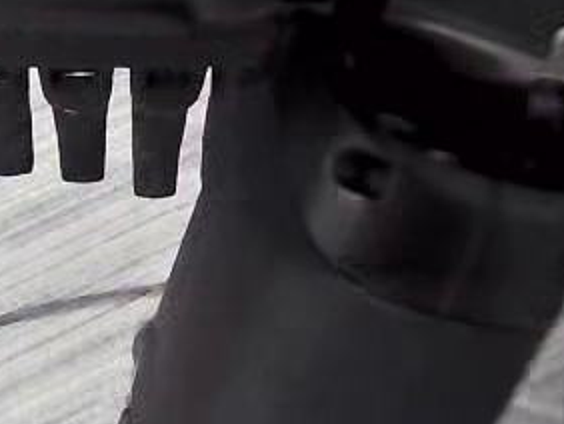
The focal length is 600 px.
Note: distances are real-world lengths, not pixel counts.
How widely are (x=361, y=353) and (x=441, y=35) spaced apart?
0.108 ft

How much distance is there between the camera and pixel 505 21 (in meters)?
0.064

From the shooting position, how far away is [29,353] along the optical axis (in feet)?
1.908

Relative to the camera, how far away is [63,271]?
60.4cm

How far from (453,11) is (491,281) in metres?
0.027

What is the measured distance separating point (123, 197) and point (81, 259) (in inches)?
3.17

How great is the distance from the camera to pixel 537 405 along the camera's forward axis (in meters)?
0.652

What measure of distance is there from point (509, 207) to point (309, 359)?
0.080ft

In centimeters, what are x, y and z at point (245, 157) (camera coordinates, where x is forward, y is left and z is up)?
(6.8, 0.4, 0.6)

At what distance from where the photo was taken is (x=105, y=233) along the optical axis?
0.618m

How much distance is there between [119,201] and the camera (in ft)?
2.058

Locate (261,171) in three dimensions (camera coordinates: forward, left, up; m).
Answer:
(0.066, 0.002, 0.004)

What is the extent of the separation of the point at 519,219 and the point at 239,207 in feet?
0.088

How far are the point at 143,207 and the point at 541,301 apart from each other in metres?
0.591

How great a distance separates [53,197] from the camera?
2.024 feet

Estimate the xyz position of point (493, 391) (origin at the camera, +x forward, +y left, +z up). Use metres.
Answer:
(0.068, -0.021, -0.018)

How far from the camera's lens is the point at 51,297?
0.597 m

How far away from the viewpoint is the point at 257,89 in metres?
0.068
